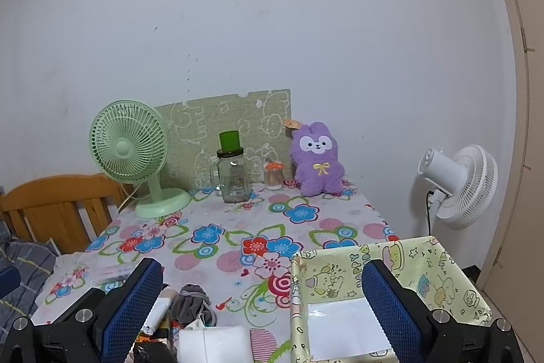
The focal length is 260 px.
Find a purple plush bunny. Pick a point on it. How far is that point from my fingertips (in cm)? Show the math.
Where the fingertips would meet: pixel (263, 261), depth ≈ 12.9 cm
Purple plush bunny: pixel (313, 150), depth ≈ 67.8 cm
Forward = object depth - fingertip depth = 67.8 - 12.9 = 54.9 cm
Right of the fingertips ≈ 13.8 cm
Down from the fingertips ≈ -14.5 cm
Total distance = sqrt(forward^2 + right^2 + down^2) = sqrt(54.9^2 + 13.8^2 + (-14.5)^2) = 58.4 cm
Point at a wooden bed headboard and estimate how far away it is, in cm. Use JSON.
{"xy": [48, 203], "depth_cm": 80.0}
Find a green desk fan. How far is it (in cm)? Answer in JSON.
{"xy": [129, 137], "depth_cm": 53.1}
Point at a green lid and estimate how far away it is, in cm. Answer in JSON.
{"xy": [230, 141], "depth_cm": 64.4}
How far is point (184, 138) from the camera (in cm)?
76.8
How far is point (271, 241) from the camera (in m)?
0.501
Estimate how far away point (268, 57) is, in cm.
67.9
